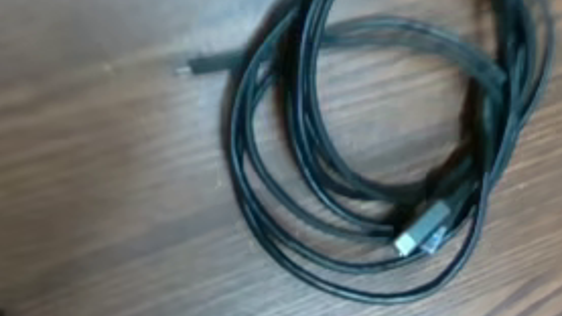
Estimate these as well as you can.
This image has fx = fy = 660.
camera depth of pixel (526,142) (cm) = 31.0
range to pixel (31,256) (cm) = 28.0
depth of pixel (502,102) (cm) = 28.8
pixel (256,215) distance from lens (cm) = 28.9
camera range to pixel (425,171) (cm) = 30.3
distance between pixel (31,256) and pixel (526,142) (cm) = 22.7
